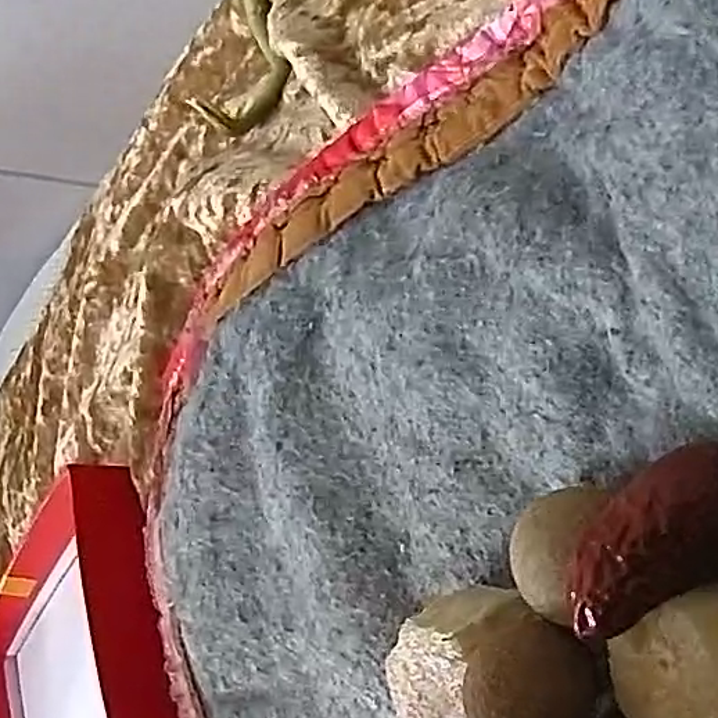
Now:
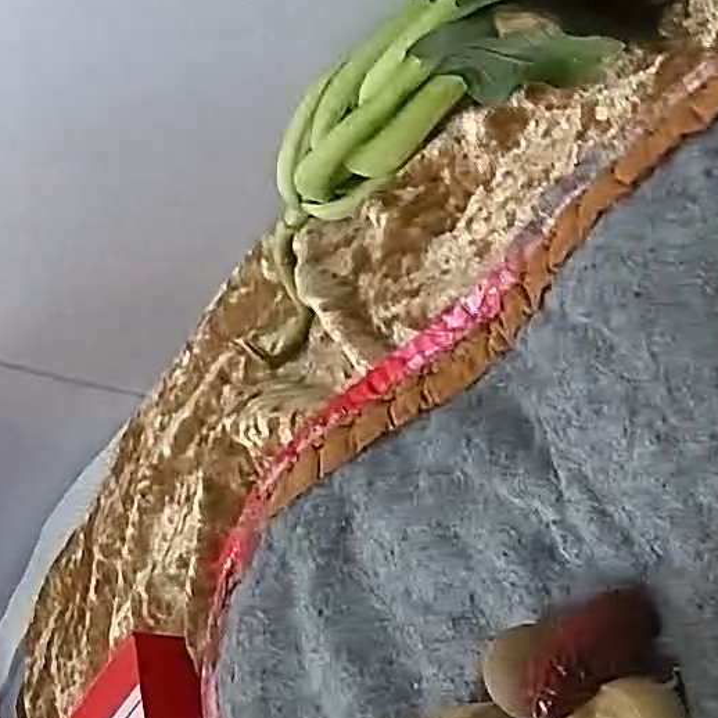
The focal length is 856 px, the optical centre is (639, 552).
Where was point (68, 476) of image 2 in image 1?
[21, 282]
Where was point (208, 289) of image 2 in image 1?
[174, 55]
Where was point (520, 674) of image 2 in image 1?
[560, 561]
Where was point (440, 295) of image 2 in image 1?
[453, 27]
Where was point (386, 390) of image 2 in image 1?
[372, 147]
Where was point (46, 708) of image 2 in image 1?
out of view
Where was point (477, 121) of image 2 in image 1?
out of view
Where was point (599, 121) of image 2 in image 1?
out of view
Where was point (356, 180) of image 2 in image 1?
out of view
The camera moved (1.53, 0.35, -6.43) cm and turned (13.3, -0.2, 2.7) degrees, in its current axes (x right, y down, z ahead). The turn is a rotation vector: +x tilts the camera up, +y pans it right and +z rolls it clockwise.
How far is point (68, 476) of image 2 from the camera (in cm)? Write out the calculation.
Same point in image 1: (21, 282)
Lens distortion: too large to triangulate
Depth by eye ≈ 45.6 cm
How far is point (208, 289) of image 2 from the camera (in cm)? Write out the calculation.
Same point in image 1: (174, 55)
Lens distortion: too large to triangulate
Depth by eye ≈ 35.3 cm
